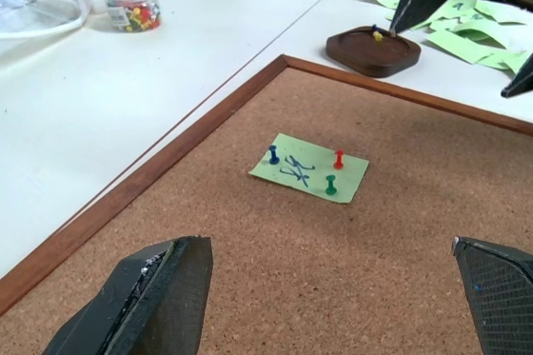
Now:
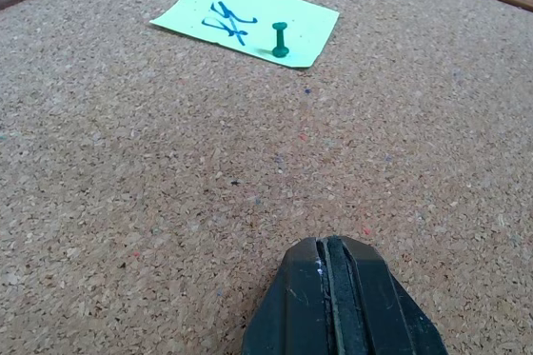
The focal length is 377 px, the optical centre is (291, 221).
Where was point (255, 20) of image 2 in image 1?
[313, 167]
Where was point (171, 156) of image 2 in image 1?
[277, 274]
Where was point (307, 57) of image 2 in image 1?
[349, 195]
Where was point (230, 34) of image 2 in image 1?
[298, 178]
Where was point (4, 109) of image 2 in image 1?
hidden
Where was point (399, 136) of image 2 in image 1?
[412, 247]
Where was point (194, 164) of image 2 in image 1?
[290, 278]
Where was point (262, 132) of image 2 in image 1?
[326, 253]
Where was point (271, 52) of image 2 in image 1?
[325, 191]
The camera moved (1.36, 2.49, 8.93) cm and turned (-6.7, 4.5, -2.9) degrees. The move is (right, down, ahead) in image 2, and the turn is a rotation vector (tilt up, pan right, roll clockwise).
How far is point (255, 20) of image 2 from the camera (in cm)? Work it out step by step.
Match in image 1: (313, 167)
Lens distortion: small
Without the rotation = (313, 167) rotated by (6.7, -4.5, 2.9) degrees = (287, 122)
Parallax in y = 122 - 20 = 102 px
Pixels from centre = 122 - 221 = -99 px
Depth = (focal length · move down - pixels from centre · move ahead) / parallax = (377 · 2.49 - (-99) · 8.93) / 102 = (938.73 - (-884.07)) / 102 = 1822.8 / 102 = 17.9 cm
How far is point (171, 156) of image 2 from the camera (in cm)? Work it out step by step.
Match in image 1: (277, 274)
Lens distortion: small
Without the rotation = (277, 274) rotated by (6.7, -4.5, 2.9) degrees = (246, 228)
Parallax in x = 246 - 171 = 75 px
Pixels from centre = 246 - 291 = -45 px
Depth = (focal length · move right - pixels from centre · move ahead) / parallax = (377 · 1.36 - (-45) · 8.93) / 75 = (512.72 - (-401.85)) / 75 = 914.57 / 75 = 12.2 cm
